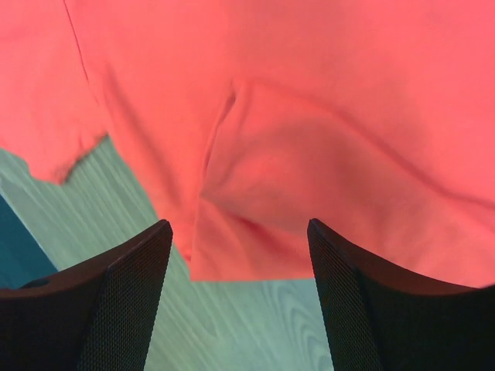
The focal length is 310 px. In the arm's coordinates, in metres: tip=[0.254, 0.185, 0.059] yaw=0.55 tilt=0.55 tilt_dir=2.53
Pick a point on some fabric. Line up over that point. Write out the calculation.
Fabric: pixel (260, 117)
Where the gripper would land: (254, 197)
Offset right in the image ~ 0.002 m
Offset up in the image ~ 0.047 m
Image right, in the arm's axes = (cos(yaw), sin(yaw)) = (cos(0.55), sin(0.55)) = (0.853, 0.523)
Image up, in the arm's axes = (-sin(yaw), cos(yaw)) = (-0.523, 0.853)
Move = offset right * image right + offset up * image up = 0.002 * (0.853, 0.523) + 0.047 * (-0.523, 0.853) = (-0.023, 0.041) m
New position = tip + move = (0.254, 0.185) + (-0.023, 0.041) = (0.231, 0.226) m
Distance to move = sqrt((-0.023)**2 + 0.041**2) = 0.047 m
Already lined up (within 0.02 m)? 0.047 >= 0.02, so no
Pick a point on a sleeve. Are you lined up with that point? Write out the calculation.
Sleeve: pixel (52, 117)
Where the gripper would land: (254, 197)
Offset right in the image ~ -0.141 m
Offset up in the image ~ 0.044 m
Image right, in the arm's axes = (cos(yaw), sin(yaw)) = (cos(0.55), sin(0.55)) = (0.853, 0.523)
Image up, in the arm's axes = (-sin(yaw), cos(yaw)) = (-0.523, 0.853)
Move = offset right * image right + offset up * image up = -0.141 * (0.853, 0.523) + 0.044 * (-0.523, 0.853) = (-0.143, -0.036) m
New position = tip + move = (0.254, 0.185) + (-0.143, -0.036) = (0.111, 0.149) m
Distance to move = sqrt((-0.143)**2 + (-0.036)**2) = 0.147 m
Lined up (within 0.02 m)? 0.147 >= 0.02, so no
